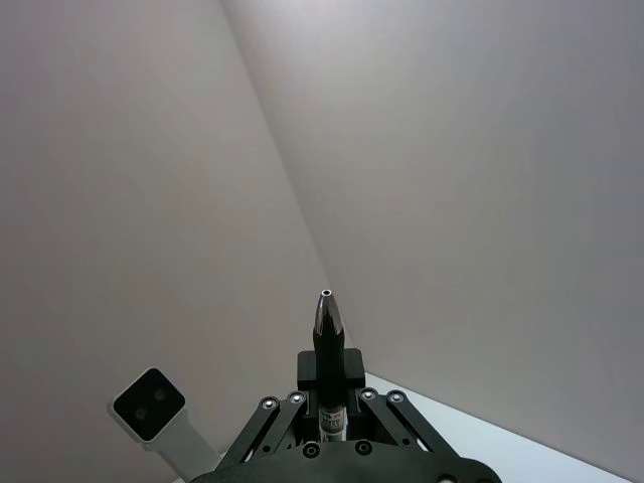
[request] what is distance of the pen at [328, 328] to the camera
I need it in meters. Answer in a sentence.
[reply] The camera sees the pen at [328, 328] at a depth of 0.136 m.
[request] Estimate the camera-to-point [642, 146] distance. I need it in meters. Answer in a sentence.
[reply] Point [642, 146] lies at roughly 0.302 m from the camera.
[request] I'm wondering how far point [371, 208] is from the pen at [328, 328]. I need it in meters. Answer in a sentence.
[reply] Measured point to point, the pen at [328, 328] and point [371, 208] are 0.560 m apart.
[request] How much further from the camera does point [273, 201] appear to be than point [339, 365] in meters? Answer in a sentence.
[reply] The camera's distance to point [273, 201] is greater than its distance to point [339, 365] by 0.764 m.
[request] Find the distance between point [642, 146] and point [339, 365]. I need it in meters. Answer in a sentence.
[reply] Between point [642, 146] and point [339, 365], the distance is 0.314 m.
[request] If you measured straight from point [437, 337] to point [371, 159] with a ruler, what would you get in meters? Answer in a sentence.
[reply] A straight line from point [437, 337] to point [371, 159] would be 0.313 m long.
